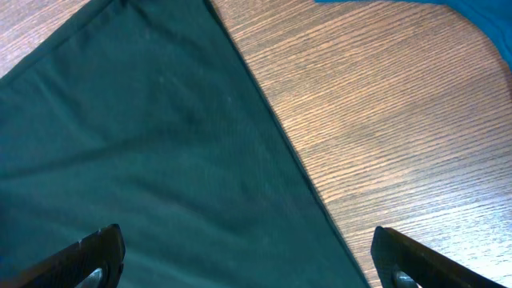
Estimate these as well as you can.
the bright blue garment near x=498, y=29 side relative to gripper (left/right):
right
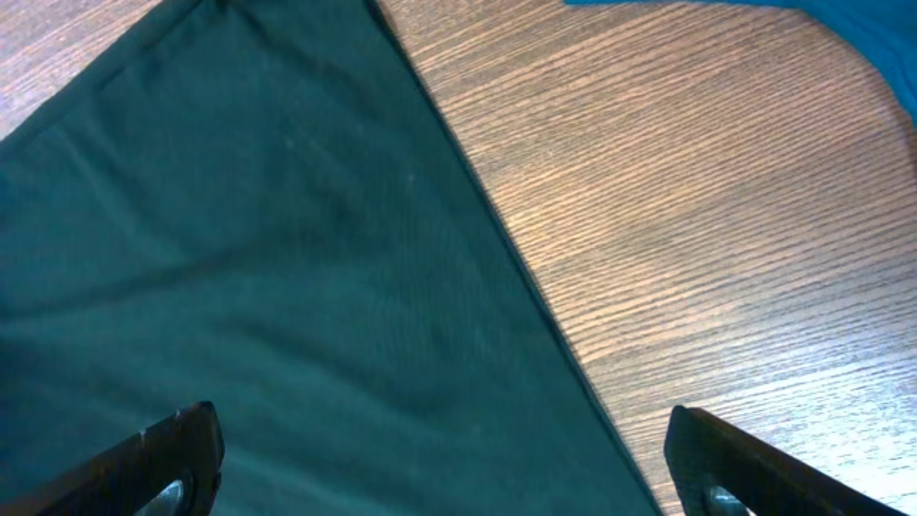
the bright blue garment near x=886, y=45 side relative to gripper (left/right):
right
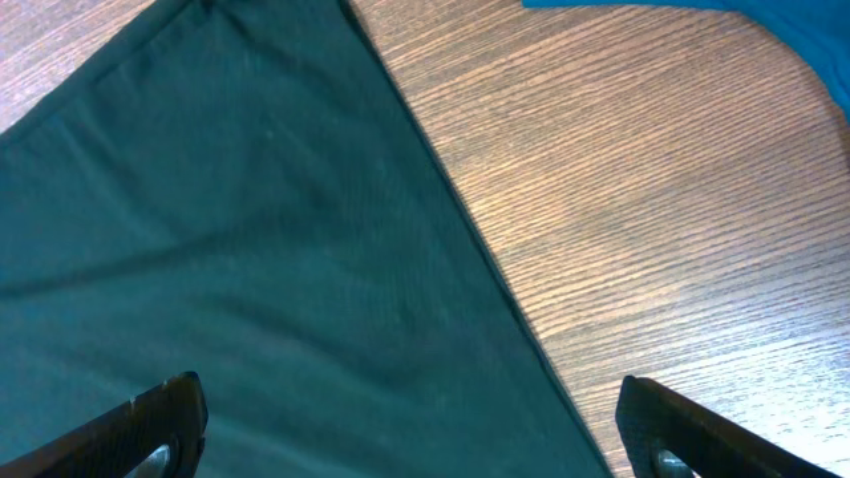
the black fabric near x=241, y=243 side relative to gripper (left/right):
left
